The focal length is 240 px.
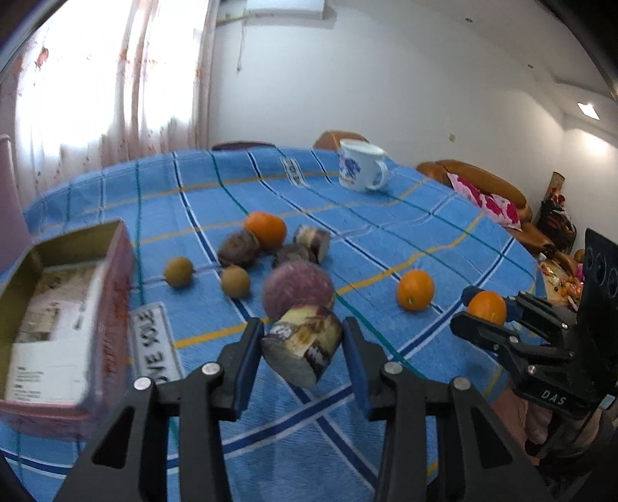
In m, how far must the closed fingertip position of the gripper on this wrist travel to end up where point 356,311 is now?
0.073

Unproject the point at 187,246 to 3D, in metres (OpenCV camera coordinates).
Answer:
(-0.126, -0.020, 0.238)

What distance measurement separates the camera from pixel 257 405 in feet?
0.381

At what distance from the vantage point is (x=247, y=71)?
5.937 feet

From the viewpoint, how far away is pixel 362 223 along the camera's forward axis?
1.077 feet

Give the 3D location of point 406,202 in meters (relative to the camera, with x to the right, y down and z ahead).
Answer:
(0.211, -0.125, 0.432)

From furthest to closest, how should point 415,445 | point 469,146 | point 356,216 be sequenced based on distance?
point 469,146 → point 356,216 → point 415,445

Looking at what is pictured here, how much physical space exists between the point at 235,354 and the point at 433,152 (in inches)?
120.29

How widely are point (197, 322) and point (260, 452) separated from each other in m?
0.103

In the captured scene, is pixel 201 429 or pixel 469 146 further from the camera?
pixel 469 146

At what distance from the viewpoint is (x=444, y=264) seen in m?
0.252

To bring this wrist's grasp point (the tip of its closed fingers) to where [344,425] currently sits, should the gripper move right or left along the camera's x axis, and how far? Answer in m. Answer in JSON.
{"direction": "right", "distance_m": 0.024}

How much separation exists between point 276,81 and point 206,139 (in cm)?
96.0

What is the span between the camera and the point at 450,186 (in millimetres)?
2047

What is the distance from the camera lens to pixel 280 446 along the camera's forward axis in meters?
0.097

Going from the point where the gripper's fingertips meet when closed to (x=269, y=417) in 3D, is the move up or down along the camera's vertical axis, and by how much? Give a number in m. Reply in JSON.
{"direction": "down", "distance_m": 0.051}

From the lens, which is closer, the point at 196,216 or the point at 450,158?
the point at 196,216

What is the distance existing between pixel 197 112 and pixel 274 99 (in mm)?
804

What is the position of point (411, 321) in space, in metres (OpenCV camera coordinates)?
(0.094, 0.050, 0.183)

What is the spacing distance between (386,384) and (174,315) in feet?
0.515

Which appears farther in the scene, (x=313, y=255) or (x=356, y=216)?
(x=356, y=216)

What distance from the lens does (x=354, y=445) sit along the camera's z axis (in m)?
0.099

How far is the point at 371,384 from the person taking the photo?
71 millimetres

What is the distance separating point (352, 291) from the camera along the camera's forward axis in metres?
0.209

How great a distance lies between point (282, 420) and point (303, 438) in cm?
1.6

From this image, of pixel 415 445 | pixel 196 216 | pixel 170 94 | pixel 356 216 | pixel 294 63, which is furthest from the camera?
pixel 294 63

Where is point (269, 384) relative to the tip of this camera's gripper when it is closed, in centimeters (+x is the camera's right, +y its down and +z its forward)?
(-1.9, 3.8, -0.3)
